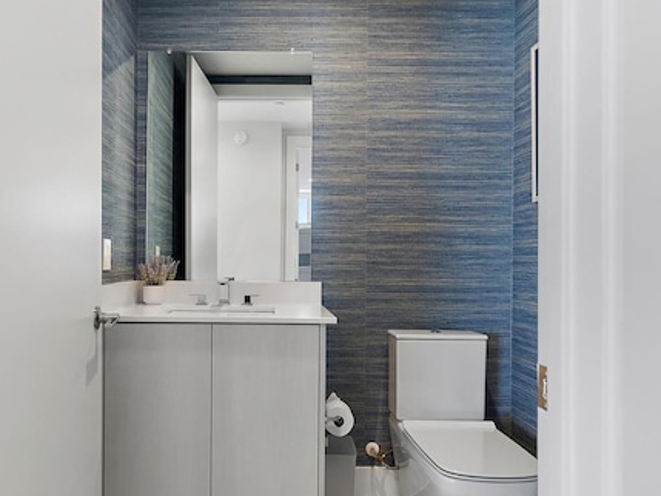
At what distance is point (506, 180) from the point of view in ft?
9.22

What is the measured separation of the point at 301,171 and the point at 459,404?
1.20 metres

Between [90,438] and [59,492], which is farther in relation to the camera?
[90,438]

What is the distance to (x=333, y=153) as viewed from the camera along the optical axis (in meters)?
2.74

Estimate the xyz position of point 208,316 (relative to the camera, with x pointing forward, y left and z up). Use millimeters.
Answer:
(2000, 409, -230)

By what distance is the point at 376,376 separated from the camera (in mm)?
2729

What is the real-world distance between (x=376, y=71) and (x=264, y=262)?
0.98 meters

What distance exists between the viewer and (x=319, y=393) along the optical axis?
2.01 meters

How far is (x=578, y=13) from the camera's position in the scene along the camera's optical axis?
2.45ft

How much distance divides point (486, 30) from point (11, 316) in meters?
2.44

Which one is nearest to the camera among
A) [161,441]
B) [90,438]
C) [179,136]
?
[90,438]

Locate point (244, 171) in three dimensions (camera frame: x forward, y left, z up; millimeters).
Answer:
(2679, 386, 338)

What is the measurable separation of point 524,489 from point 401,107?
1.62 m

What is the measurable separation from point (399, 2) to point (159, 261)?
5.11 feet

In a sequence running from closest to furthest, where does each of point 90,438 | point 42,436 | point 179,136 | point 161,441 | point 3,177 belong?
point 3,177, point 42,436, point 90,438, point 161,441, point 179,136

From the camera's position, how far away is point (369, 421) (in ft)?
8.93

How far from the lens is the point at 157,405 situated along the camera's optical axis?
1.97 meters

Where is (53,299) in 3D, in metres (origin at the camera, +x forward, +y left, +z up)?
(1.20, 0.57, -0.11)

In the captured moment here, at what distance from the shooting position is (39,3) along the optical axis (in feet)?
3.70

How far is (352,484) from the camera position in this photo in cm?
242

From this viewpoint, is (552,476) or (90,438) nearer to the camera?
(552,476)

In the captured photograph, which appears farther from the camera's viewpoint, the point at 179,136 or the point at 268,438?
the point at 179,136

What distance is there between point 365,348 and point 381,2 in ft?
5.05
